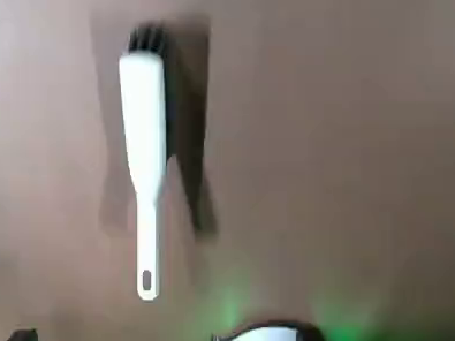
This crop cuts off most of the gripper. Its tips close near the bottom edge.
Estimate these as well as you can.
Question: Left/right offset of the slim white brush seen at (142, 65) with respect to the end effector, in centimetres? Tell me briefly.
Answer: Something like 4.0cm to the left.

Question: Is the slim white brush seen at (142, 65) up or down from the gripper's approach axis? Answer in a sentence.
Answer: Move the gripper up.

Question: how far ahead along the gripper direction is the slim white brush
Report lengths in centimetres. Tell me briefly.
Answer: Around 25.1cm forward.

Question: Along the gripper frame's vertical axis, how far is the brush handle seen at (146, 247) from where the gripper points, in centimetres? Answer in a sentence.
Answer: Move the gripper 6.1cm down.

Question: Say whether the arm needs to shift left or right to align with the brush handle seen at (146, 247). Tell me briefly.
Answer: From what I can see, left.

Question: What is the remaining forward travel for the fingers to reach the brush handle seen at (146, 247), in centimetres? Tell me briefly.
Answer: 33.2cm from the fingertips.

